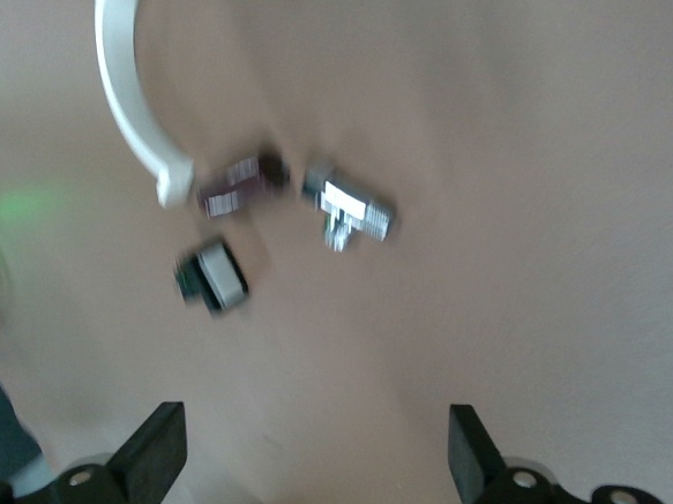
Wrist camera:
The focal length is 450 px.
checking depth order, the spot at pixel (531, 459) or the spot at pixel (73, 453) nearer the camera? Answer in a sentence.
Of the spot at pixel (531, 459) and the spot at pixel (73, 453), the lower depth value goes to the spot at pixel (531, 459).
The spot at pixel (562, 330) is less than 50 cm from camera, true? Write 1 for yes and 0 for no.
1
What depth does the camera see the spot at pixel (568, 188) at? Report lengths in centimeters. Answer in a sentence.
The spot at pixel (568, 188) lies at roughly 22.7 cm from the camera.
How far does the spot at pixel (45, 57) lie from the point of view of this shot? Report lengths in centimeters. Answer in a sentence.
From the viewpoint of this photo, the spot at pixel (45, 57) is 35.6 cm away.
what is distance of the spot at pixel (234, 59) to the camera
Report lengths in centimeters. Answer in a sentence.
In camera coordinates, the spot at pixel (234, 59) has a depth of 28.3 cm.
